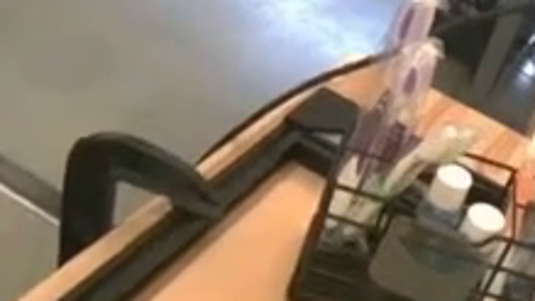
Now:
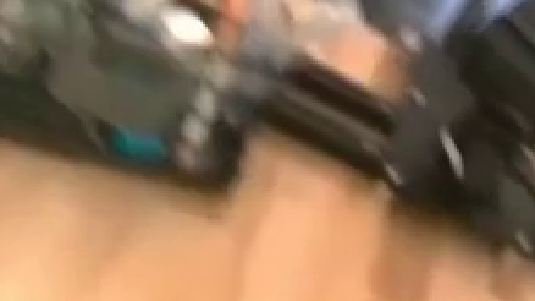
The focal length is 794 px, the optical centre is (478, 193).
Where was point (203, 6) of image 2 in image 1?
[497, 193]
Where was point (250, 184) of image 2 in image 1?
out of view
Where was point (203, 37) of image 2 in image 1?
[501, 225]
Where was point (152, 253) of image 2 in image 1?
out of view
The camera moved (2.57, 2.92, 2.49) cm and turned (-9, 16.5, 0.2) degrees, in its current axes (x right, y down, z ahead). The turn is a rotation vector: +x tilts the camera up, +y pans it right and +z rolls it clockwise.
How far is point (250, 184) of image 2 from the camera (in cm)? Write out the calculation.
Same point in image 1: out of view, so can't triangulate
Depth by eye ≈ 50.9 cm
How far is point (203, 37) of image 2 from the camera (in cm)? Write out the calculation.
Same point in image 1: (501, 225)
Lens distortion: small
Without the rotation = (501, 225) rotated by (9, -16.5, -0.2) degrees = (266, 98)
Disparity in x = 266 − 203 = 63 px
Pixels from centre = 266 − 478 = -212 px
Depth = (focal length × move right − pixels from centre × move ahead) / disparity = (794 × 2.57 − (-212) × 2.49) / 63 = (2040.58 − (-527.88)) / 63 = 2568.46 / 63 = 40.8 cm
